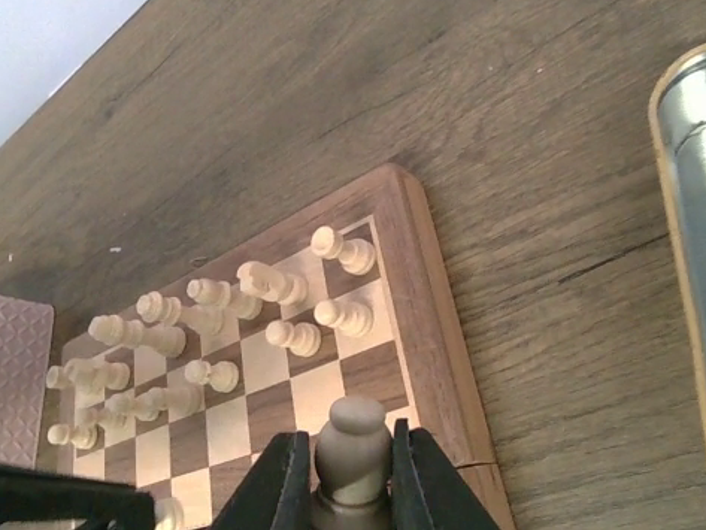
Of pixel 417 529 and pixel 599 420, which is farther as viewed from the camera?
pixel 599 420

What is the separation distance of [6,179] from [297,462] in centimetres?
66.0

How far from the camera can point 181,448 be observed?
0.318 m

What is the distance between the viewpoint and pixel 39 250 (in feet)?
1.737

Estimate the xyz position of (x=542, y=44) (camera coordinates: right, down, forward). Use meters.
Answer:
(0.091, -0.107, 0.280)

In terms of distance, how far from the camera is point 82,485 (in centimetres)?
20.1

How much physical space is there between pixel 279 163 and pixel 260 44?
4.18 inches

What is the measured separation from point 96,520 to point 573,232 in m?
0.216

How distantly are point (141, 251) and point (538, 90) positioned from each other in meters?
0.301

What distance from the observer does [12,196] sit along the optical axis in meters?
0.596

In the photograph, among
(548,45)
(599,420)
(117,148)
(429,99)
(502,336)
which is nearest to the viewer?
(599,420)

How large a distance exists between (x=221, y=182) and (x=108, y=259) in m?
0.131

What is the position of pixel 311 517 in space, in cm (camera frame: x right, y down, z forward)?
(-0.6, 3.8, 8.9)

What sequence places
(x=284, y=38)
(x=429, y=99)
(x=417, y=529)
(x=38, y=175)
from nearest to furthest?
1. (x=417, y=529)
2. (x=429, y=99)
3. (x=284, y=38)
4. (x=38, y=175)

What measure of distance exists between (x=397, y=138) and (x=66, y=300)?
32.3 centimetres

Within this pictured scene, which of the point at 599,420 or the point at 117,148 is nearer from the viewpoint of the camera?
the point at 599,420

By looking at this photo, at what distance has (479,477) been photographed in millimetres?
224

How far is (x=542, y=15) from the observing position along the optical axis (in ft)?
0.933

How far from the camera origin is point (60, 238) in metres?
0.512

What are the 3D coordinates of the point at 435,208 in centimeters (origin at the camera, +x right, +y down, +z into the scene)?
(4.1, -2.8, 29.3)

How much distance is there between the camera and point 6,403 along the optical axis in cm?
43.5

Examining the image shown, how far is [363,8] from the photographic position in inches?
14.16

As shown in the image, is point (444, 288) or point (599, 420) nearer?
point (599, 420)
